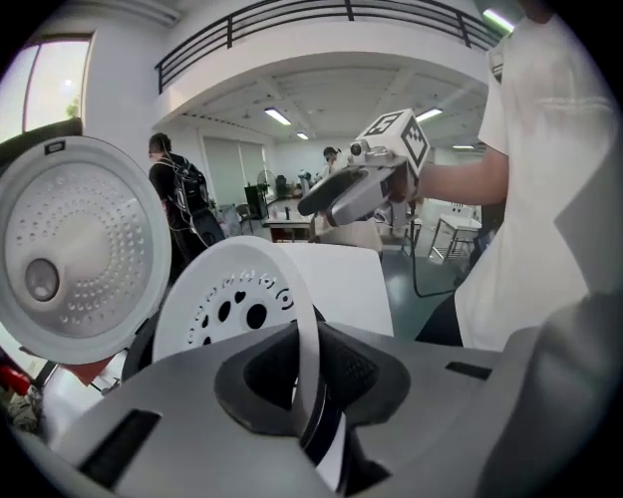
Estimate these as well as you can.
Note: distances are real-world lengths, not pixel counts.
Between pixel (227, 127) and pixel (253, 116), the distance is 0.9m.
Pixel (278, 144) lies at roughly 5.3m from the camera.
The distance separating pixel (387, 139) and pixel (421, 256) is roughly 2.4m.
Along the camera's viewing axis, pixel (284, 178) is 5.9m out.
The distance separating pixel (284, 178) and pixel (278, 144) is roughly 1.4m.
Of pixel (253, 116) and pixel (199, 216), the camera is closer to pixel (199, 216).
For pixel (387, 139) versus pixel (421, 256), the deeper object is pixel (421, 256).
